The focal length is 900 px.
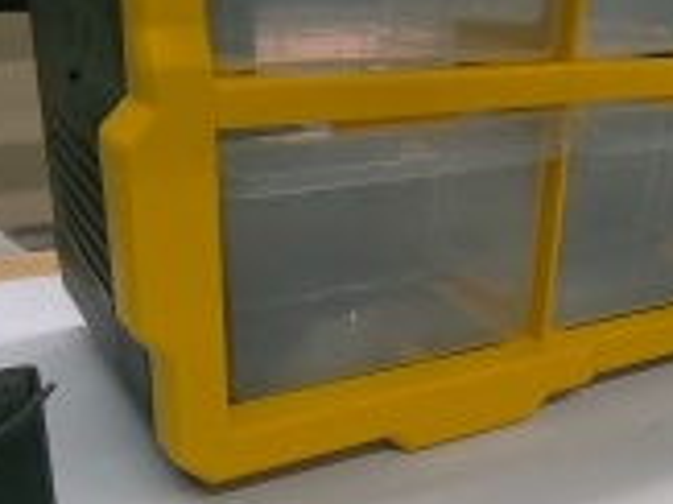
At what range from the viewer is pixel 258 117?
0.764 ft

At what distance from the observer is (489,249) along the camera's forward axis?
29.6 centimetres

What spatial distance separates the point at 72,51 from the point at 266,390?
118 millimetres

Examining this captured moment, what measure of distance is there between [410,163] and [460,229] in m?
0.041

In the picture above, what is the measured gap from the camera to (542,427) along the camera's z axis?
0.305 metres

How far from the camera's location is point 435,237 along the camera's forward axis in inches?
11.21

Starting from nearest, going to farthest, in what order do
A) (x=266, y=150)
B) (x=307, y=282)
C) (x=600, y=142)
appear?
(x=266, y=150), (x=307, y=282), (x=600, y=142)

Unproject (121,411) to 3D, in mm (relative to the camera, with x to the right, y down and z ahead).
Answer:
(-75, 56, 314)

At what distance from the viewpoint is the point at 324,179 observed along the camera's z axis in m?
0.244

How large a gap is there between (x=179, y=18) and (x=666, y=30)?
0.557ft

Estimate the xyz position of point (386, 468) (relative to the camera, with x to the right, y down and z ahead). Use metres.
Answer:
(0.016, 0.069, 0.280)

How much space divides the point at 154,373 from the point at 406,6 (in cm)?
12.3

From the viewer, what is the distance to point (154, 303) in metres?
0.234

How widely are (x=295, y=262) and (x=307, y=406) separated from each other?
44 millimetres

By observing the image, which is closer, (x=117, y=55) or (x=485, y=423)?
(x=117, y=55)

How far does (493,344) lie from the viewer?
1.011 feet

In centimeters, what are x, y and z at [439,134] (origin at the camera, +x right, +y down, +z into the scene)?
(3.0, -3.3, 26.1)

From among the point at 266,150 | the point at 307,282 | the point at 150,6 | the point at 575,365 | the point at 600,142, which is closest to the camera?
the point at 150,6

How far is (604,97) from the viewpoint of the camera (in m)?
0.289

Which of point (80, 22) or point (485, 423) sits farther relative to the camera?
point (485, 423)

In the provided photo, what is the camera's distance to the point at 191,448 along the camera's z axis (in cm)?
25.0

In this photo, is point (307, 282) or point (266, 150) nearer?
point (266, 150)

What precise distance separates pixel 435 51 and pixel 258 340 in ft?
0.320
